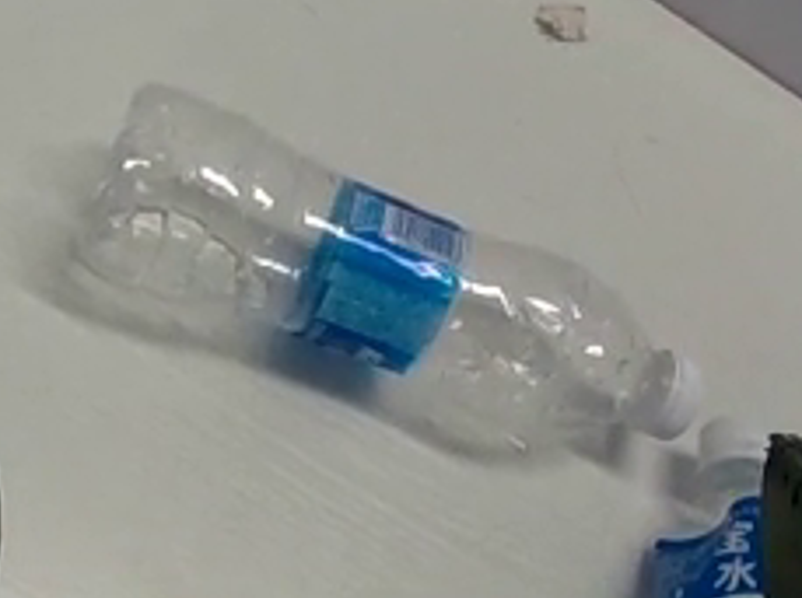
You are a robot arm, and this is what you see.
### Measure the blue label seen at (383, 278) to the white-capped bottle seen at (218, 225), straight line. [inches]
~2.3 inches

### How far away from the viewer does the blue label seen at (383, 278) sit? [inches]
~17.8 inches

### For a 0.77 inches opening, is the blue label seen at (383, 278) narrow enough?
No

